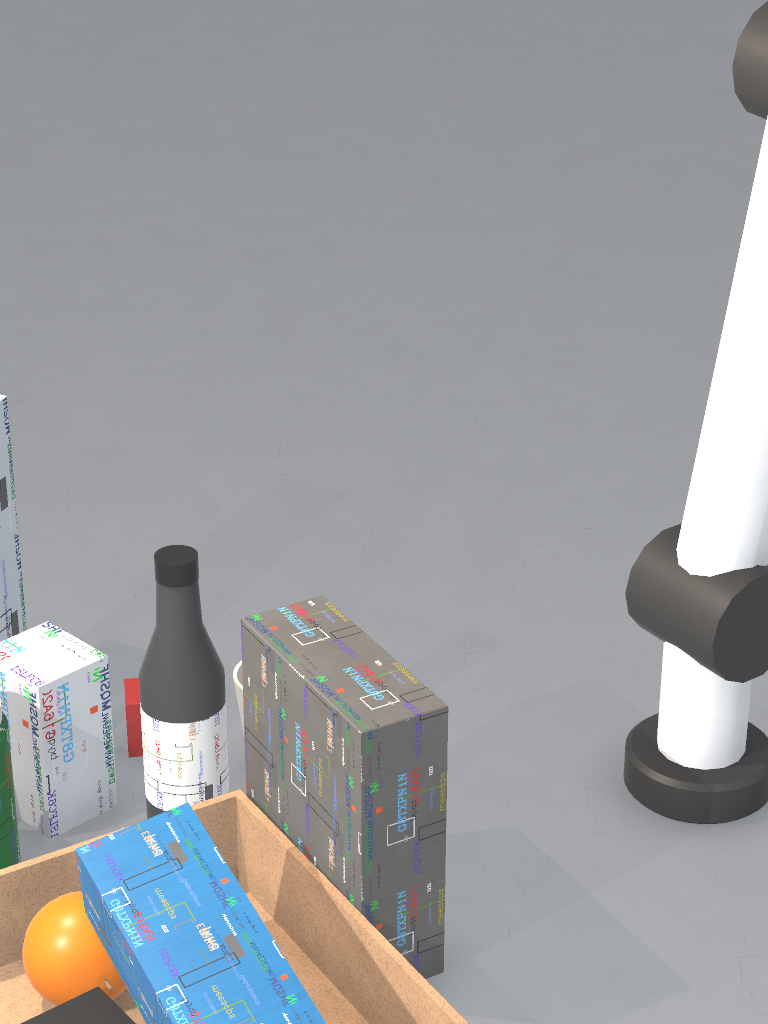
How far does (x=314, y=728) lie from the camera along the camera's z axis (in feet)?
4.493

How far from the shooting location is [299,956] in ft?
4.734

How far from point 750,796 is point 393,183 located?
58.73 inches

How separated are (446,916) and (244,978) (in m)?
0.273

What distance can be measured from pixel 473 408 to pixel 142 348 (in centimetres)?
39.4

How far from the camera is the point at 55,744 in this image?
5.039ft

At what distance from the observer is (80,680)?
153.3cm

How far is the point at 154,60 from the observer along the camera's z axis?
11.304ft

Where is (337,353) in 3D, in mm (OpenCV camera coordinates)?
(-51, -174, 2374)

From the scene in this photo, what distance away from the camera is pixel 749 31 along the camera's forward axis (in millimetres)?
1422

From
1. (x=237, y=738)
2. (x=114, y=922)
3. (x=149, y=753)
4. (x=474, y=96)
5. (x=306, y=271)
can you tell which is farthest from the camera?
(x=474, y=96)

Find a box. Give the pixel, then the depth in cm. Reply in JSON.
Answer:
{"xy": [351, 767], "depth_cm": 133.3}

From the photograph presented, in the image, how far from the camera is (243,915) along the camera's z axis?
1.275 m

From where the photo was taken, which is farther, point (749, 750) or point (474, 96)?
point (474, 96)

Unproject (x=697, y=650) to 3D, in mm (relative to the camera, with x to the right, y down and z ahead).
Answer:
(221, 98, 1523)

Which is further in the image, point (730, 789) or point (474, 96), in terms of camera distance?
point (474, 96)

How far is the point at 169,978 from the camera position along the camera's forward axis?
48.91 inches

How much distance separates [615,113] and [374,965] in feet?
6.761
